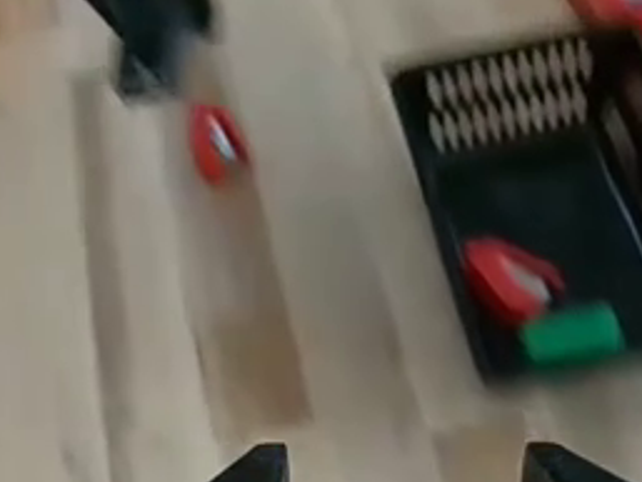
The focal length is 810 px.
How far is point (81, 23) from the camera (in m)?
0.459
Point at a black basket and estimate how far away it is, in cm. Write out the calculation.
Location: (560, 158)
Edge pixels: (538, 40), (631, 349)
Apparent size = sqrt((631 - 538)^2 + (349 - 40)^2) = 323 px
Real size ≈ 14.1 cm
Distance = focal length * real size / apparent size = 810 * 14.1 / 323 = 35.4 cm
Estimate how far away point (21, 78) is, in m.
0.444
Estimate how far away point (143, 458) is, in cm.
34.0
